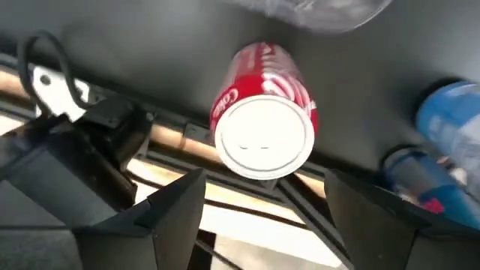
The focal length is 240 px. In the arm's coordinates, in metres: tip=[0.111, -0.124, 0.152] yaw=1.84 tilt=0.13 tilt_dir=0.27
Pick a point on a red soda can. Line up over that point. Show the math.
Red soda can: at (262, 135)
Where the gripper would land: (259, 137)
Gap right in the image ≈ 0.001 m
Gap up in the image ≈ 0.002 m
Image right, in the arm's axes = (cos(yaw), sin(yaw)) = (cos(1.84), sin(1.84)) = (-0.266, 0.964)
Image up, in the arm's axes = (-sin(yaw), cos(yaw)) = (-0.964, -0.266)
Move = gap right · image right + gap up · image up = 0.001 · (-0.266, 0.964) + 0.002 · (-0.964, -0.266) = (-0.002, 0.000) m
Goal = tip + move = (0.111, -0.124) + (-0.002, 0.000) = (0.109, -0.124) m
Length of the move = √((-0.002)² + 0.000²) = 0.002 m
Already lined up (within 0.02 m)? 0.002 < 0.02, so yes
